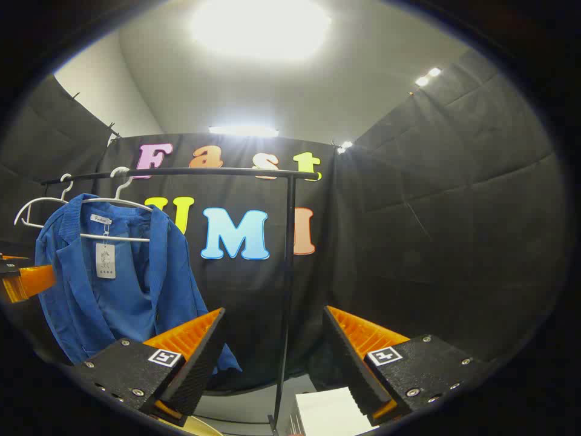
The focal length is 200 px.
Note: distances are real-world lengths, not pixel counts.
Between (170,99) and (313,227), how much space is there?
112.89 inches

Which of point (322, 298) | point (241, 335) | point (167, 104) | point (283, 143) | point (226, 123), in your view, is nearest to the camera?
point (241, 335)

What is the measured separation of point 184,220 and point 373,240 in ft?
3.249

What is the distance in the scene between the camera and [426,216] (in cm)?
59.6

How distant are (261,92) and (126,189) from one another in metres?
2.195

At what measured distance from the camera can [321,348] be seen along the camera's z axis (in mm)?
994

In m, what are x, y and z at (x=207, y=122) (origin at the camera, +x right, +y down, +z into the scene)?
(-1.326, -1.804, 2.610)

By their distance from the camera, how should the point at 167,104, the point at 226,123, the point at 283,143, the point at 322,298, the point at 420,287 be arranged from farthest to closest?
1. the point at 226,123
2. the point at 167,104
3. the point at 283,143
4. the point at 322,298
5. the point at 420,287

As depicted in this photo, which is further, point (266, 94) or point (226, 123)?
point (226, 123)

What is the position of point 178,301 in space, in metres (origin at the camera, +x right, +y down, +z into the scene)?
(-0.277, 0.236, 0.384)

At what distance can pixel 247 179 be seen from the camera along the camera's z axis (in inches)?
45.05

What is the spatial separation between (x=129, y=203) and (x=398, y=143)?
3.505 ft

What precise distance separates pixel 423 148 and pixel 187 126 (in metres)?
3.396

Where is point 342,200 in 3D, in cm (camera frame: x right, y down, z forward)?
(32.9, -12.3, 118.2)

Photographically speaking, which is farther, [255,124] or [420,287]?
[255,124]

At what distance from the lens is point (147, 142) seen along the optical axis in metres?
1.063

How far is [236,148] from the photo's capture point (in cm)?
123.3

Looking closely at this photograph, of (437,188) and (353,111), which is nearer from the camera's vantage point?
(437,188)

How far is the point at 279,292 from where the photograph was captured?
964mm

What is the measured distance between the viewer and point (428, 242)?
56.5 cm

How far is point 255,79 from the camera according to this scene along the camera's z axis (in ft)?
5.980

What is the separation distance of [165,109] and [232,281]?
3.051 metres

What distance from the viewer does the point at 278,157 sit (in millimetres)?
1277
